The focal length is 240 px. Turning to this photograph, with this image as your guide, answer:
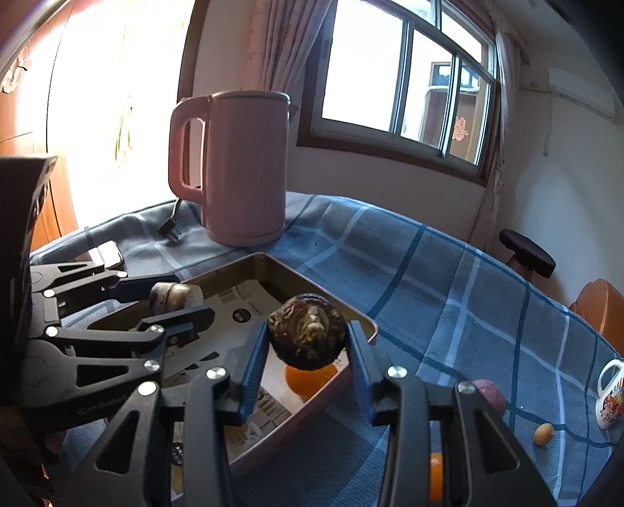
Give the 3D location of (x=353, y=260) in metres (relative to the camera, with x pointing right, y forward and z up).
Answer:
(0.070, 0.335, 0.009)

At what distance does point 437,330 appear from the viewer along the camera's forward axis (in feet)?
0.781

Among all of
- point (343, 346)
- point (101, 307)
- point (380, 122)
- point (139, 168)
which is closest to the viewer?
point (343, 346)

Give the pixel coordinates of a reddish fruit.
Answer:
[491,393]

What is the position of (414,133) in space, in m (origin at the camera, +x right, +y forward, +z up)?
(0.737, 1.297, 0.898)

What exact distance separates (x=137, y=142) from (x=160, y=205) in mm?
1065

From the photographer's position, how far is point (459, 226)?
181.4cm

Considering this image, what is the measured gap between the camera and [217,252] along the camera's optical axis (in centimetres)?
32.1

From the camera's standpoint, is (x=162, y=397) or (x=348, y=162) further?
(x=348, y=162)

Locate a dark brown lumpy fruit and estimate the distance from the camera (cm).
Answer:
(308, 339), 10.3 cm

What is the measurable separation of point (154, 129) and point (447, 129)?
6.359 feet

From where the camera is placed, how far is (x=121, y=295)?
0.128m

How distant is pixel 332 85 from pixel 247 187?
1059 millimetres

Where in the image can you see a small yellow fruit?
(543, 433)

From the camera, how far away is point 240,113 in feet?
0.837

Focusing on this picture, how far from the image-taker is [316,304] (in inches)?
4.61

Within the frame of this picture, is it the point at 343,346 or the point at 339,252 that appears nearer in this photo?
the point at 343,346

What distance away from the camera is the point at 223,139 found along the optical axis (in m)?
0.277

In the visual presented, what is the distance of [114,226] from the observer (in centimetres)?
30.5

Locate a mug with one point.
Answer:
[610, 393]

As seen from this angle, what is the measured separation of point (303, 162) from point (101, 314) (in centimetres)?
105.4
